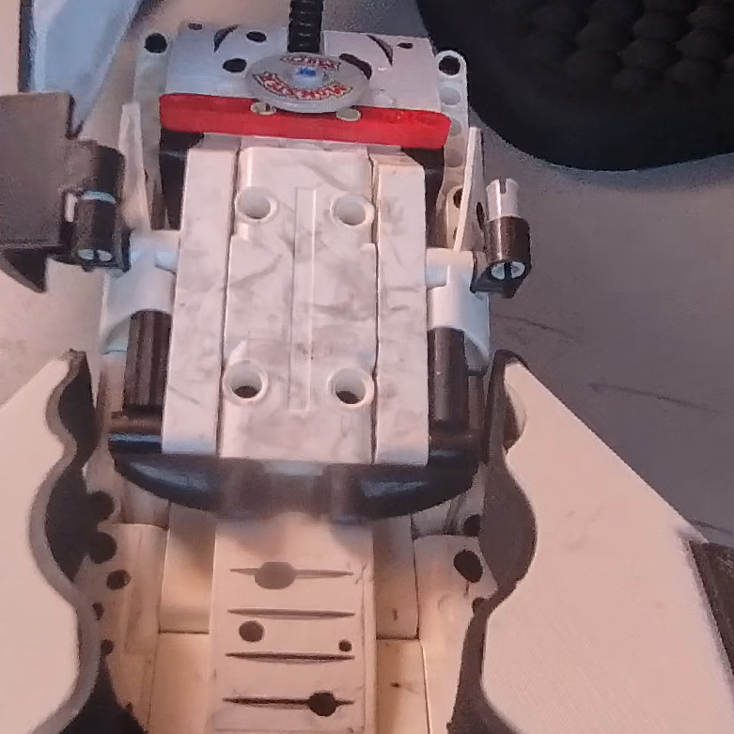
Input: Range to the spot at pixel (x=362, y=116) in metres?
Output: 0.152
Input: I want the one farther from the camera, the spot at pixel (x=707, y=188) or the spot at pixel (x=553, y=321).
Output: spot at pixel (x=707, y=188)
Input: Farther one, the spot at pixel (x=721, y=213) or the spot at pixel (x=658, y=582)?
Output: spot at pixel (x=721, y=213)
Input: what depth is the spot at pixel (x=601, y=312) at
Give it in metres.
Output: 0.241
